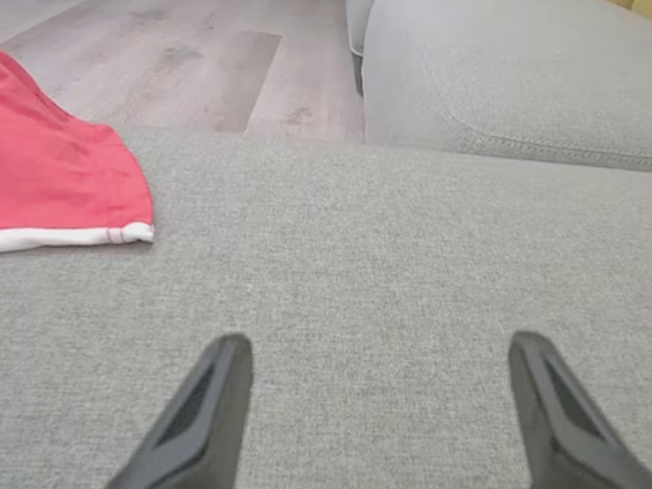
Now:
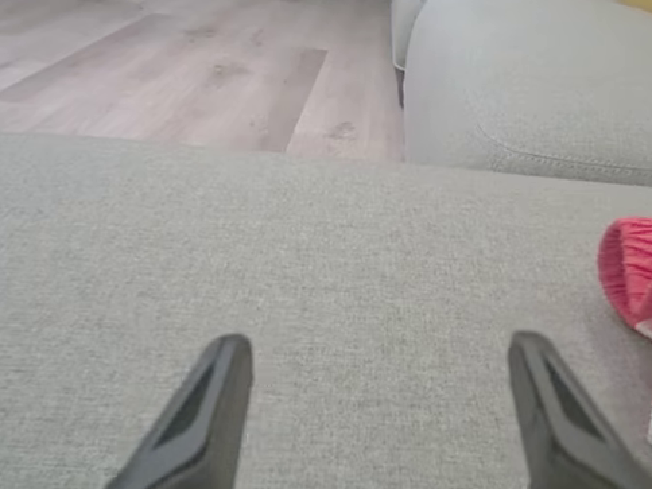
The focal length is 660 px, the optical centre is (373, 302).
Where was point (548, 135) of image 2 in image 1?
[518, 118]
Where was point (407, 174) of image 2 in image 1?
[386, 156]
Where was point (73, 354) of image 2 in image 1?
[51, 346]
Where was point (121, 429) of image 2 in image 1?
[112, 425]
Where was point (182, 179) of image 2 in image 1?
[153, 161]
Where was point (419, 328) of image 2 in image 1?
[417, 311]
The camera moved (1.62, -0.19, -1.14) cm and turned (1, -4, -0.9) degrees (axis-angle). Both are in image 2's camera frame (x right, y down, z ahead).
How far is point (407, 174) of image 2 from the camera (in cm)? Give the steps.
Match in image 1: (386, 156)
Lens distortion: small
Without the rotation = (386, 156) rotated by (-1, 4, 0.9) degrees = (434, 168)
Disparity in x = 434 − 407 = 27 px
Pixels from centre = 434 − 373 = 61 px
Depth = (focal length × move right − pixels from centre × move ahead) ÷ disparity = (660 × 1.62 − 61 × (-1.14)) ÷ 27 = (1069.2 − (-69.54)) ÷ 27 = 1138.74 ÷ 27 = 42.2 cm
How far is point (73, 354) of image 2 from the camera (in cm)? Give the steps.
Match in image 1: (51, 346)
Lens distortion: small
Without the rotation = (51, 346) rotated by (-1, 4, 0.9) degrees = (105, 351)
Disparity in x = 105 − 73 = 32 px
Pixels from centre = 105 − 373 = -268 px
Depth = (focal length × move right − pixels from centre × move ahead) ÷ disparity = (660 × 1.62 − (-268) × (-1.14)) ÷ 32 = (1069.2 − 305.52) ÷ 32 = 763.68 ÷ 32 = 23.9 cm
